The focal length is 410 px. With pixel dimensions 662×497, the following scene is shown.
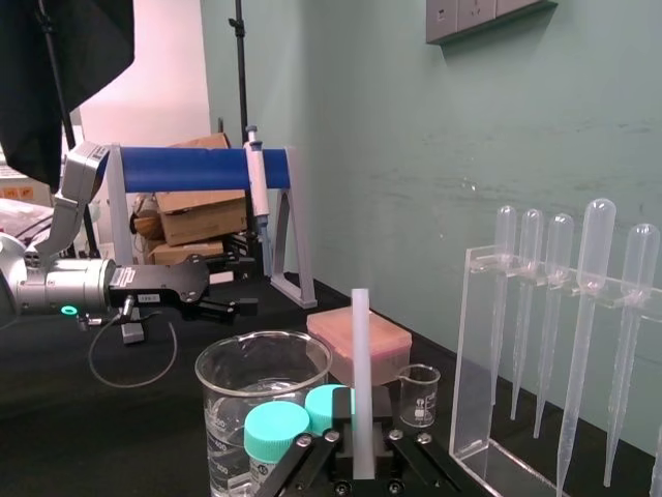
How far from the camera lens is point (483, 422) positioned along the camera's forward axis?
1.134 feet

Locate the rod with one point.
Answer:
(361, 374)

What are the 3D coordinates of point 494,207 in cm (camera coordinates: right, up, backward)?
(30.1, 9.0, -76.6)

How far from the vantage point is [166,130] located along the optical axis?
2.46 m

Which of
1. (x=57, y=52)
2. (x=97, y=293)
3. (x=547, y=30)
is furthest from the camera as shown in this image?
(x=57, y=52)

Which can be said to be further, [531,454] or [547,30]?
[547,30]

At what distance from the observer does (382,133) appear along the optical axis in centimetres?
103.1

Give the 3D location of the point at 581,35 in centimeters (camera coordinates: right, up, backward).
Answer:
(36.4, 32.4, -59.5)

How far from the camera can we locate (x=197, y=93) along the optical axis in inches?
98.02

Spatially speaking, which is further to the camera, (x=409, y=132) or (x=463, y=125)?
(x=409, y=132)

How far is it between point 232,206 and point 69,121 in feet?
2.60

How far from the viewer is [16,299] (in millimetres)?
377

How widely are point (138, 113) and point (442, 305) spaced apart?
2231 millimetres

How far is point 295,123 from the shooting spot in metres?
1.46

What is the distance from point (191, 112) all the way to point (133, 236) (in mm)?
856

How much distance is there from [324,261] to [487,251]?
3.614 ft

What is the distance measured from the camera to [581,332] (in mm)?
240

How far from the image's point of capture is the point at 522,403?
0.42m
